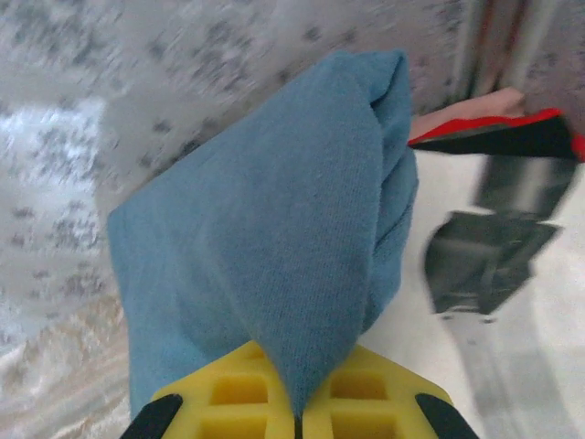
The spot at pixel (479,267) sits 17 centimetres from the camera.
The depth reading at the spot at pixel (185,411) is 6 centimetres.
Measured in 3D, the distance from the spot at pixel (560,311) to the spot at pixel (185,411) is 18 centimetres.
